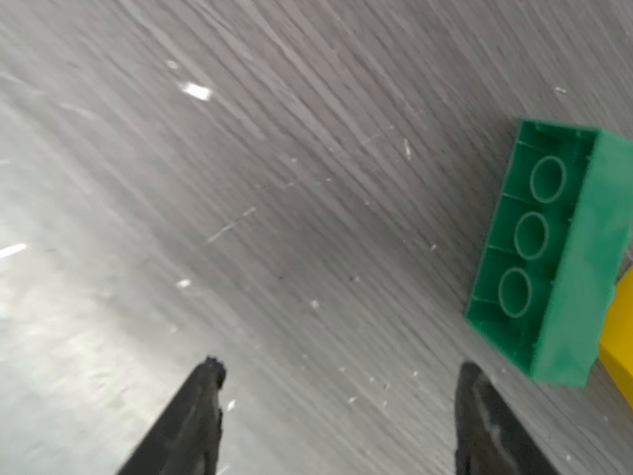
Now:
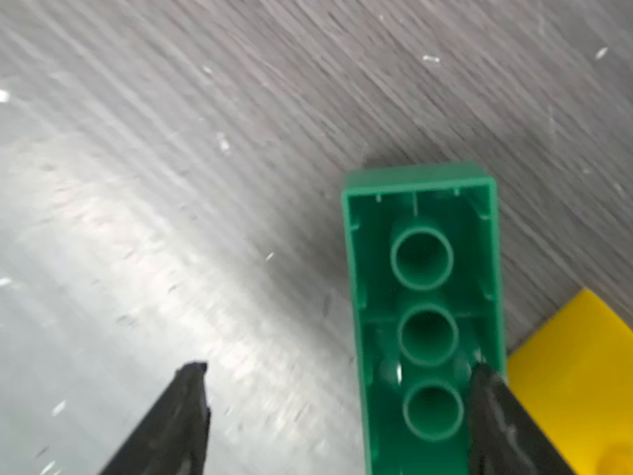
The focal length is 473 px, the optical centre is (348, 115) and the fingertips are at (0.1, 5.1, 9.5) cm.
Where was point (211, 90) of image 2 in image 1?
[402, 103]
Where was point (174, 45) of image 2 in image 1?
[376, 60]
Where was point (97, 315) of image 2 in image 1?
[279, 309]
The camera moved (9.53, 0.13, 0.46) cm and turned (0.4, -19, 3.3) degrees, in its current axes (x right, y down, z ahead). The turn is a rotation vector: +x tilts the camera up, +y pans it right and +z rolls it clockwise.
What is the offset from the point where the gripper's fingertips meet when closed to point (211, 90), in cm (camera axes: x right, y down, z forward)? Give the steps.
In image 1: (402, 103)
Lens distortion: small
Corrected for the turn = (402, 103) rotated by (-0.4, 19, -3.3) degrees = (573, 97)
Shift in x = 573 - 211 = 362 px
Pixels from centre = 573 - 348 = 225 px
Depth = (focal length × move right - pixels from centre × move ahead) / shift = (473 × 9.53 - 225 × 0.46) / 362 = (4507.69 - 103.5) / 362 = 4404.19 / 362 = 12.2 cm
Right of the camera = (x - centre x) × depth / focal length = (211 - 348) × 12.2 / 473 = -3.5 cm
Down from the camera = (y - centre y) × depth / focal length = (90 - 115) × 12.2 / 473 = -0.6 cm
From the fingertips = (right, down, depth) - fingertips = (-3.5, -0.6, 12.2) - (0.1, 5.1, 9.5) = (-3.6, -5.7, 2.7) cm
Between the fingers? no
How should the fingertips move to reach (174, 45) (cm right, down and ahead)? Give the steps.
In image 1: (376, 60)
Lens distortion: small
Corrected for the turn = (376, 60) rotated by (-0.4, 19, -3.3) degrees = (539, 53)
Shift in x = 539 - 174 = 365 px
Pixels from centre = 539 - 348 = 191 px
Depth = (focal length × move right - pixels from centre × move ahead) / shift = (473 × 9.53 - 191 × 0.46) / 365 = (4507.69 - 87.86) / 365 = 4419.83 / 365 = 12.1 cm
Right of the camera = (x - centre x) × depth / focal length = (174 - 348) × 12.1 / 473 = -4.5 cm
Down from the camera = (y - centre y) × depth / focal length = (45 - 115) × 12.1 / 473 = -1.8 cm
From the fingertips = (right, down, depth) - fingertips = (-4.5, -1.8, 12.1) - (0.1, 5.1, 9.5) = (-4.6, -6.9, 2.6) cm
Between the fingers? no
